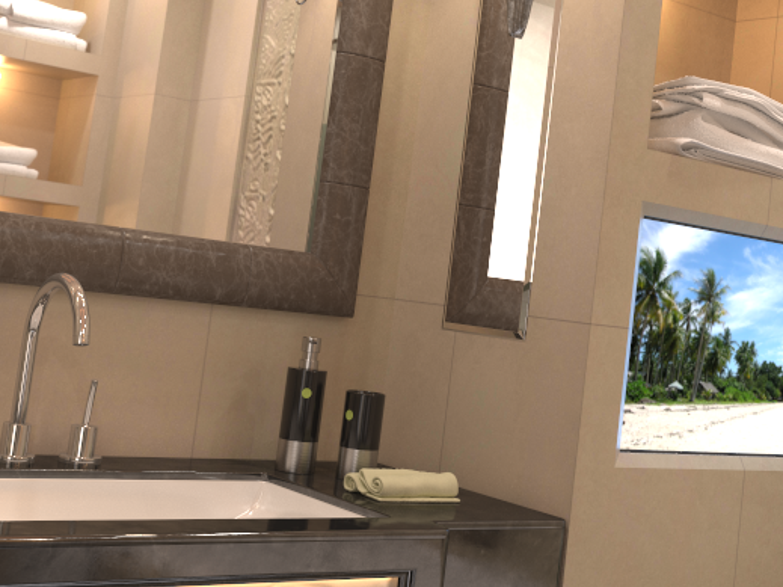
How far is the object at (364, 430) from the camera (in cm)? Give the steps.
Edges: (353, 389), (342, 483)
Real span ≈ 14.7 cm
Apparent span = √((353 - 342)² + (483 - 389)²) = 95 px
Focal length ≈ 1340 px
Distance from the camera = focal length × real span / apparent span = 1340 × 14.7 / 95 = 207.3 cm
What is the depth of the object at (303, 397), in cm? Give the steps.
Edges: (311, 337), (293, 474)
Real span ≈ 21.7 cm
Apparent span = √((311 - 293)² + (474 - 337)²) = 138 px
Distance from the camera = focal length × real span / apparent span = 1340 × 21.7 / 138 = 210.7 cm
